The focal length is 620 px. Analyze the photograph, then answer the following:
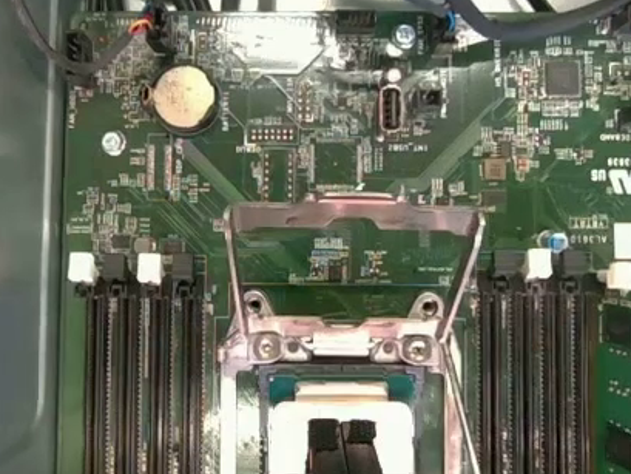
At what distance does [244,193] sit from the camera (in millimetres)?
197

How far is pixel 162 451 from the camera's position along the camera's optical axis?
0.636 feet

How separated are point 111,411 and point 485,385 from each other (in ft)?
0.39

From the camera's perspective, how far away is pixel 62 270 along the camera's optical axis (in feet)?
0.64

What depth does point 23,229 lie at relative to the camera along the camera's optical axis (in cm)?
17.7

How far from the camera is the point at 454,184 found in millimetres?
197

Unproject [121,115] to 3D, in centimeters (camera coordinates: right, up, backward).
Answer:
(-6.3, 4.0, -19.7)

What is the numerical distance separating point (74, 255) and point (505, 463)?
146 millimetres

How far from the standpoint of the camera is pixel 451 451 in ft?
0.64

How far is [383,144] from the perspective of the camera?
0.20m

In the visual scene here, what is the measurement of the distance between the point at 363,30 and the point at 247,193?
65mm

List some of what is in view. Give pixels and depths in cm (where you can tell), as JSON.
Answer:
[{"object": "green board", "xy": [327, 139], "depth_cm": 19.7}, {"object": "cpu cover", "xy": [349, 212]}]

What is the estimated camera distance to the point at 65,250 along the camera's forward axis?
0.20 metres

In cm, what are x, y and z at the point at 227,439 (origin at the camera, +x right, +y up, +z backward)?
(-2.8, -6.3, -19.4)

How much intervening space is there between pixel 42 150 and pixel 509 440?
0.17 meters
